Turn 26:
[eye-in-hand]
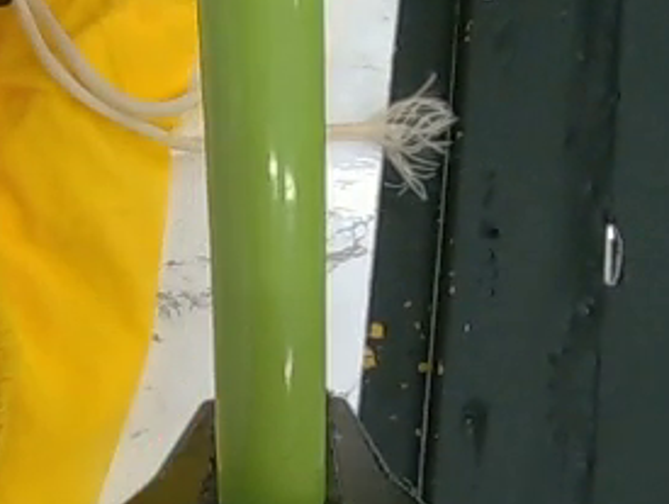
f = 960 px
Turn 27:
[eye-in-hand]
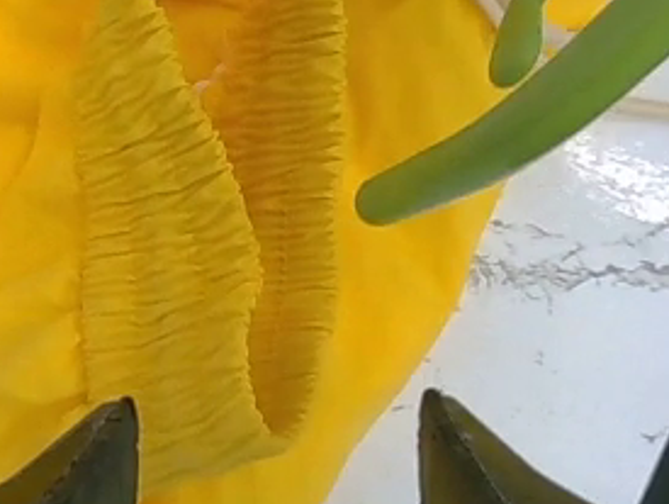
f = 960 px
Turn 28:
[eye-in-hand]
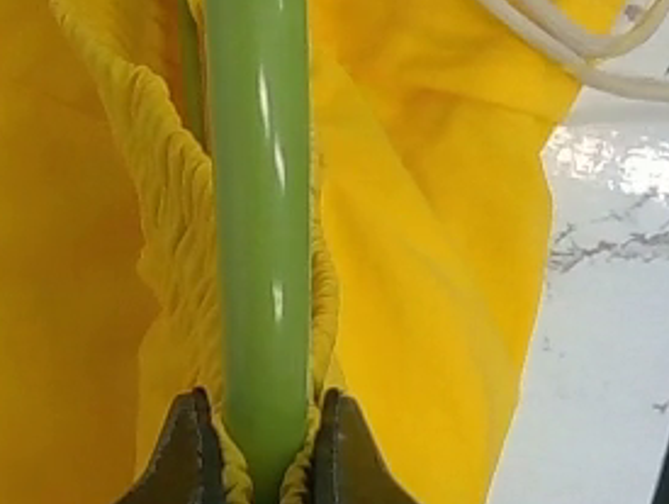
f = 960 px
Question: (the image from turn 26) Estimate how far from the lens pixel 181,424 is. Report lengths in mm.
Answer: Looks like 347 mm.

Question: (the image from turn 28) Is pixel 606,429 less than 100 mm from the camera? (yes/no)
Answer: no

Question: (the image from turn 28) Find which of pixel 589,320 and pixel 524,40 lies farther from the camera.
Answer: Pixel 589,320 sits farther back.

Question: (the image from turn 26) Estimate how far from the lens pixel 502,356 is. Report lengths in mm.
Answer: 363 mm, roughly.

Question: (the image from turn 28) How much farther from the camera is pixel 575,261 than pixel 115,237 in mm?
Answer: Depth difference is 65 mm.

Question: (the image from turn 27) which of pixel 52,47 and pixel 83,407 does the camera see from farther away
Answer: Pixel 52,47 is the farther one.

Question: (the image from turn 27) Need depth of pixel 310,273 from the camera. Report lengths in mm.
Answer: 227 mm, roughly.

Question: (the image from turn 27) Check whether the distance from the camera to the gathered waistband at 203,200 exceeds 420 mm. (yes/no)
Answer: no

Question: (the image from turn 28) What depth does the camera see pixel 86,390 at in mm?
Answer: That's 220 mm.

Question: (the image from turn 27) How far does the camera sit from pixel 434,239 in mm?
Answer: It's roughly 278 mm from the lens.

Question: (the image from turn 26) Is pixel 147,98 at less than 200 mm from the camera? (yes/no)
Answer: no

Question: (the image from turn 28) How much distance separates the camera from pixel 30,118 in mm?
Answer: 239 mm, roughly.

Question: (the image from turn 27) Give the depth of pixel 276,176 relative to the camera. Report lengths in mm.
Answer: Estimated at 238 mm.

